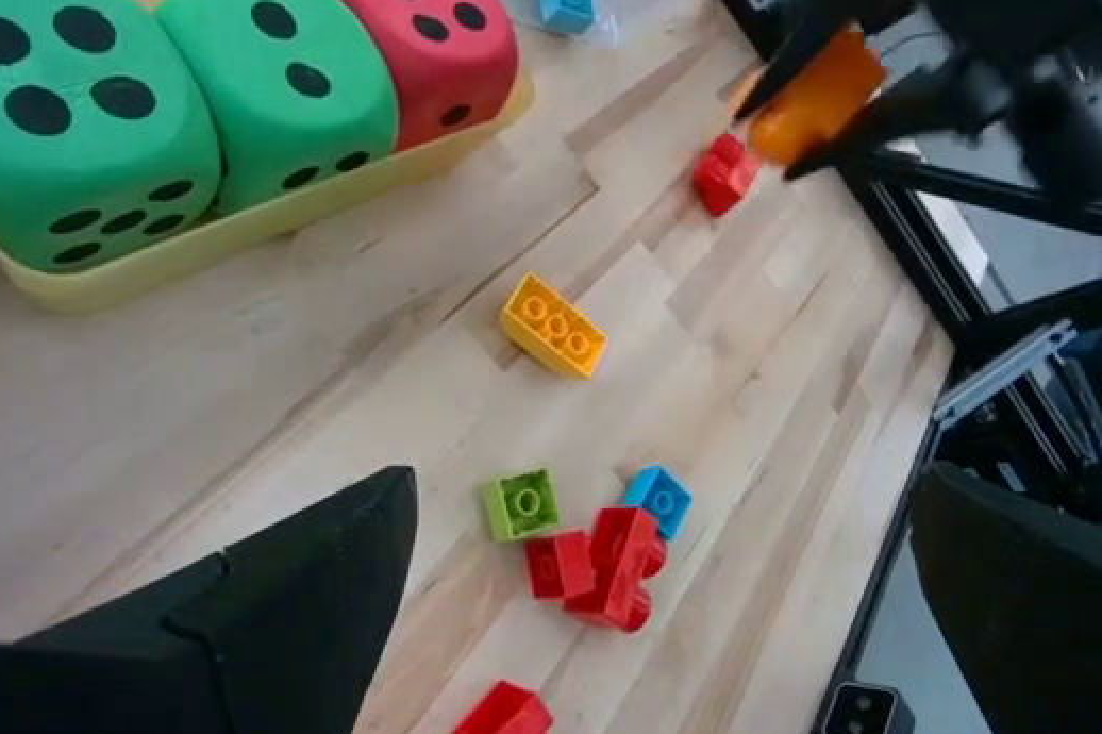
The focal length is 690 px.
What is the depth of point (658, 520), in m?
0.403
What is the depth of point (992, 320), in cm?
68.8
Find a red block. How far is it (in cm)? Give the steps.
Position in the image: (556, 554)
Opposite edges: (531, 572), (589, 560)
Size in pixels = sqrt((589 - 531)^2 + (572 - 560)^2) = 59 px
Physical size: about 3.2 cm
Distance from the camera = focal length * physical size / size in pixels = 690 * 3.2 / 59 = 37.4 cm
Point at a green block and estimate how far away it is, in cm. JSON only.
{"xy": [273, 41], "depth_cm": 27.3}
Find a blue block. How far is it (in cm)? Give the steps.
Position in the image: (660, 494)
Opposite edges: (636, 479), (682, 520)
Size in pixels = sqrt((682 - 636)^2 + (520 - 479)^2) = 62 px
Physical size: about 3.8 cm
Distance from the camera = focal length * physical size / size in pixels = 690 * 3.8 / 62 = 42.3 cm
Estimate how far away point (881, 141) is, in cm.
28.2
